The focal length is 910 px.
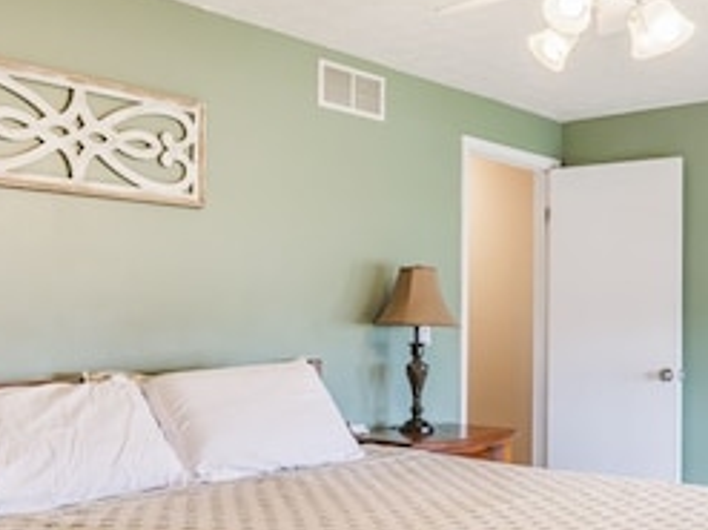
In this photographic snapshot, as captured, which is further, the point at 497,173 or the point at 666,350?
the point at 497,173

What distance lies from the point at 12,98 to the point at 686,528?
2371 millimetres

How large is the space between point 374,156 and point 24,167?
1.61 metres

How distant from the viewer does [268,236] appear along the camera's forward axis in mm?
3719

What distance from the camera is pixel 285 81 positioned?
12.5 feet

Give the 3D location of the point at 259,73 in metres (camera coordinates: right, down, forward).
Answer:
(-0.36, -0.76, 3.73)

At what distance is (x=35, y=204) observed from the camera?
3.06m

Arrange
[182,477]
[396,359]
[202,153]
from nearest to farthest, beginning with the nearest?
[182,477], [202,153], [396,359]

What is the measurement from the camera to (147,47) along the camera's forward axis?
3385 mm

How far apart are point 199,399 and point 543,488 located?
112 centimetres

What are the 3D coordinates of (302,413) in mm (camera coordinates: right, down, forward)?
(-164, 507, 3082)

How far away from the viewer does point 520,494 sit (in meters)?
2.45

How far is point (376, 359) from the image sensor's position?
414cm

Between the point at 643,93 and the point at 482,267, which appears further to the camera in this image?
the point at 482,267

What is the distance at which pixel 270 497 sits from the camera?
8.28 ft

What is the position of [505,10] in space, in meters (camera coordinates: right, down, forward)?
(0.58, -0.95, 3.40)

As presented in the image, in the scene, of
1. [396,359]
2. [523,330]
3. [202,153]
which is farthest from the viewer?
[523,330]

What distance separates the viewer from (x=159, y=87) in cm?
341

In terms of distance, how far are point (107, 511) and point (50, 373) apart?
0.86m

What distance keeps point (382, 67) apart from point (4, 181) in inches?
72.8

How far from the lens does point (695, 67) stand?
403 centimetres

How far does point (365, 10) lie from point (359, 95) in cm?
67

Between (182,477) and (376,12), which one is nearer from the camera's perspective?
(182,477)
